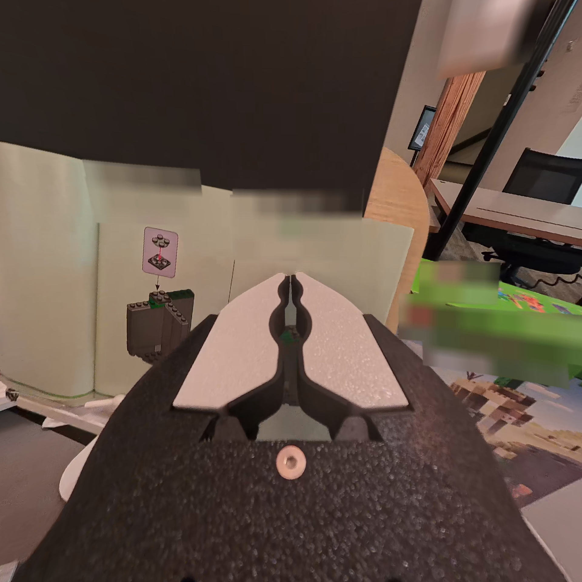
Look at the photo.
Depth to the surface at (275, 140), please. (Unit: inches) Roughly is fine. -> 5 inches.
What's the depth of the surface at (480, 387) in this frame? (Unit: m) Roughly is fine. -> 0.21 metres.
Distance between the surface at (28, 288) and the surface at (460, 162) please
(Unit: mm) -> 6513 millimetres.
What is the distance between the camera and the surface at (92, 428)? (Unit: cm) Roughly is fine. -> 18 centimetres.
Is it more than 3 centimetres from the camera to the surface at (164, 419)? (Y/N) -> Y.
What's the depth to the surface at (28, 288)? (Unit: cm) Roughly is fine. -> 17 centimetres.
